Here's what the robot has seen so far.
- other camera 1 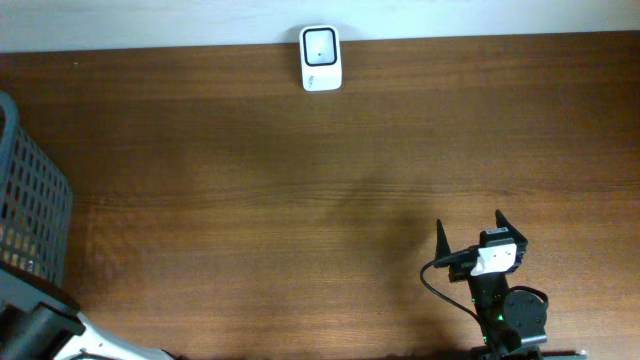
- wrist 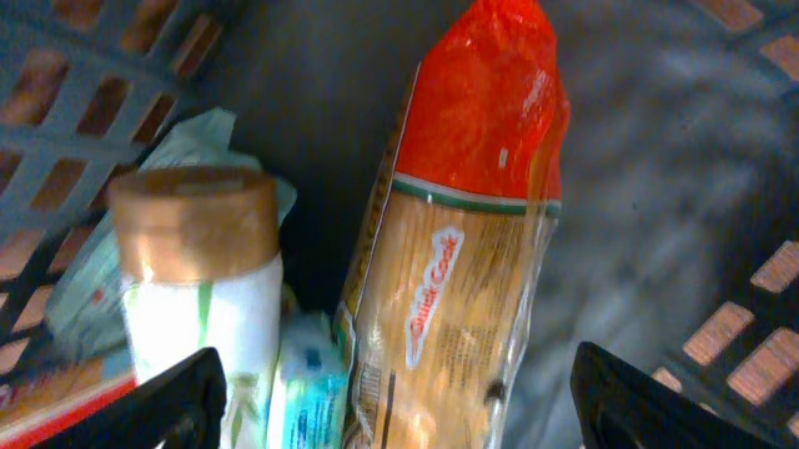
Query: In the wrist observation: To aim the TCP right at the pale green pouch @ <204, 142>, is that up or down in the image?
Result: Up.
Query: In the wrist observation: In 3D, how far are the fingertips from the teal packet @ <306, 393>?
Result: ~51 millimetres.
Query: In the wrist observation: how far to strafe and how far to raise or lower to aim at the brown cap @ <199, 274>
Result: 57 millimetres left, 8 millimetres up.
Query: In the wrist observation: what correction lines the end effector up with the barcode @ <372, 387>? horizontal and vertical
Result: 9 millimetres left, 38 millimetres down.
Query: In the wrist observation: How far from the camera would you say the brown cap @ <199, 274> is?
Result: ~116 millimetres.
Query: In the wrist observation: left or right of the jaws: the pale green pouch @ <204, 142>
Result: Left.
